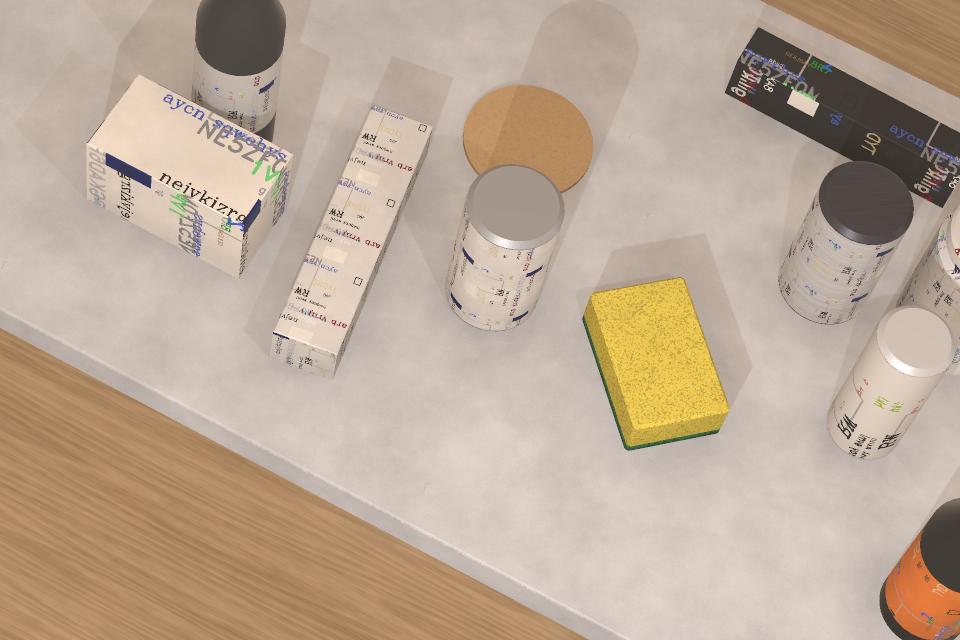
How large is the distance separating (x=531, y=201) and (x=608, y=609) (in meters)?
0.275

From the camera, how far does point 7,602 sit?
2.423 metres

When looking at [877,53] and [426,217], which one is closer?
[426,217]

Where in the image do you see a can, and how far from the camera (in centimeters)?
[503,246], 160.7 centimeters

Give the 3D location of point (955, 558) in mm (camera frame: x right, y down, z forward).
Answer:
(298, 150, 1540)

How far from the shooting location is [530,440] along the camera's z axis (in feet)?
5.496

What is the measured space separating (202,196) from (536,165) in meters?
0.264

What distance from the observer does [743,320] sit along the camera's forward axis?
1.743 m

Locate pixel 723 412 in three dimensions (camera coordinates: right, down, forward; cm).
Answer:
(16.5, 6.3, 166.6)

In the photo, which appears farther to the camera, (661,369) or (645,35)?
(645,35)

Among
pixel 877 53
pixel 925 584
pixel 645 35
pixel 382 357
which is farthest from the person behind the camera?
pixel 877 53

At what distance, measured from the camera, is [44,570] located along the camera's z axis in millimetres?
2444

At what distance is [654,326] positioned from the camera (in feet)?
5.541

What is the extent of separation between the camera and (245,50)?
1624 mm

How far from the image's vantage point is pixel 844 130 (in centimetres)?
179.8

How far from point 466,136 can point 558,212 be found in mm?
182

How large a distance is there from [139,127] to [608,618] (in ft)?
1.501

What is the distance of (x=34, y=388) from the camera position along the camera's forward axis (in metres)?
2.537

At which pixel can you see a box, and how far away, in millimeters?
[188, 175], 1653 millimeters
